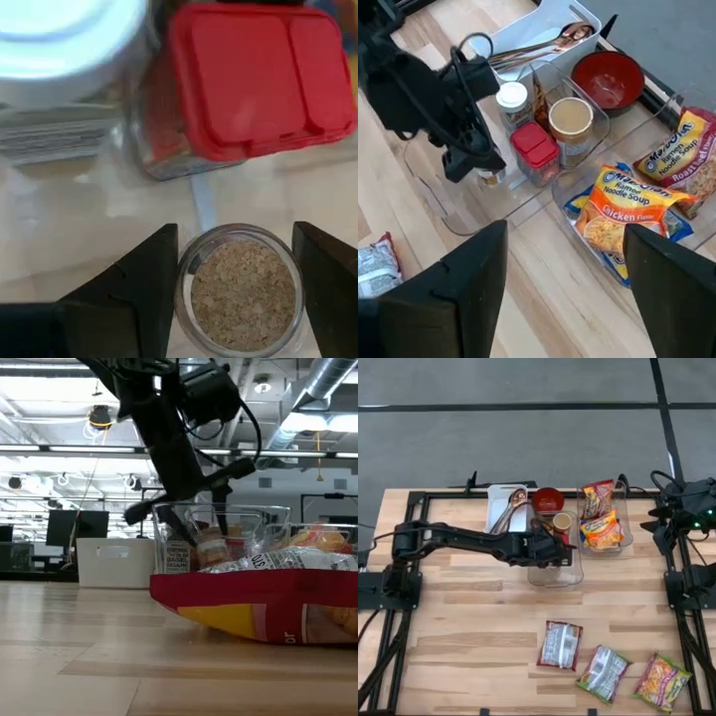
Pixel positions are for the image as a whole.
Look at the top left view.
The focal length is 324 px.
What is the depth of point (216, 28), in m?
0.093
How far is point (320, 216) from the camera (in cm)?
21.3
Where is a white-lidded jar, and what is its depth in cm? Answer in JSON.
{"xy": [15, 40], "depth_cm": 4.9}
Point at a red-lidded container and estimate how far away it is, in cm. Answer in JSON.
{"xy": [258, 73], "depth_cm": 9.8}
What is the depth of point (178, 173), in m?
0.156
